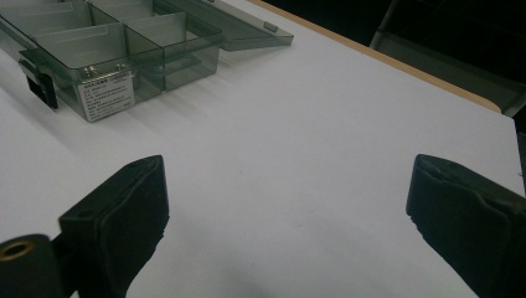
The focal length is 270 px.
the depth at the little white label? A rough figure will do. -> Maybe 18 cm.
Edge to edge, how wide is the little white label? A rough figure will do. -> 3 cm or so.
